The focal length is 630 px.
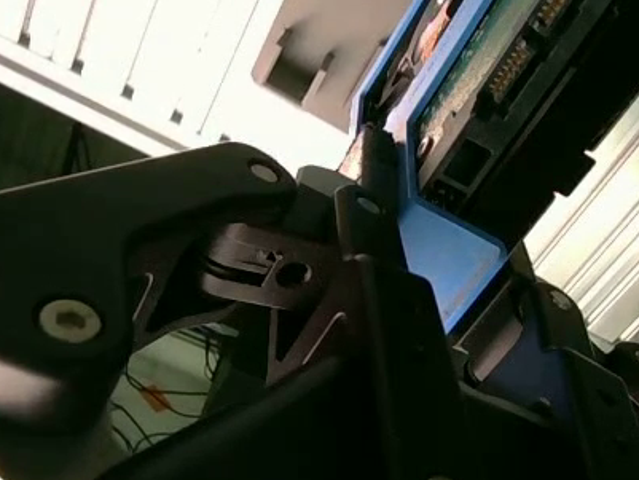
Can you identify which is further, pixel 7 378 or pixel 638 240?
pixel 638 240

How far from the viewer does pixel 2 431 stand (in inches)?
2.82

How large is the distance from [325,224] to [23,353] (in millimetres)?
59

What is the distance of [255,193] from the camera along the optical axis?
105 millimetres

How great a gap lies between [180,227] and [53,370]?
0.105ft

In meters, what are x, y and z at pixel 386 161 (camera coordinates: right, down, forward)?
(0.015, -0.018, 0.144)

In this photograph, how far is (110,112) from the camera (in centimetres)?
50.9

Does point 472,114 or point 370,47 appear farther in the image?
point 370,47

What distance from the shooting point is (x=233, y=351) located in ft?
4.50

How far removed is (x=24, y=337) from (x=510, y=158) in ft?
0.31

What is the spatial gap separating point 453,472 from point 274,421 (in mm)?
21

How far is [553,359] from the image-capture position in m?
0.10

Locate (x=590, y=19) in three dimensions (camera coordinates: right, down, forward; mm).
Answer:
(50, -41, 113)

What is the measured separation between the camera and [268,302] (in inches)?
4.53

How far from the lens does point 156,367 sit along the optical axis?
5.118 feet

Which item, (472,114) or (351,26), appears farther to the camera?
(351,26)

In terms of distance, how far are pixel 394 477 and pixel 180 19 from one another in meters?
0.45

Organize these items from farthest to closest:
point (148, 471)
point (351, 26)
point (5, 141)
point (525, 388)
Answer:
point (5, 141) > point (351, 26) > point (525, 388) > point (148, 471)

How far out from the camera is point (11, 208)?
8.4 centimetres

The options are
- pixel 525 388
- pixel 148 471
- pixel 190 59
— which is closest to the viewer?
pixel 148 471

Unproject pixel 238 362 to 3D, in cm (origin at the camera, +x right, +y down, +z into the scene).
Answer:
(-16.6, 25.5, 133.4)

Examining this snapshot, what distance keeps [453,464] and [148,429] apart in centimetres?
173.4

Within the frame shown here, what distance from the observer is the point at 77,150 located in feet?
4.64
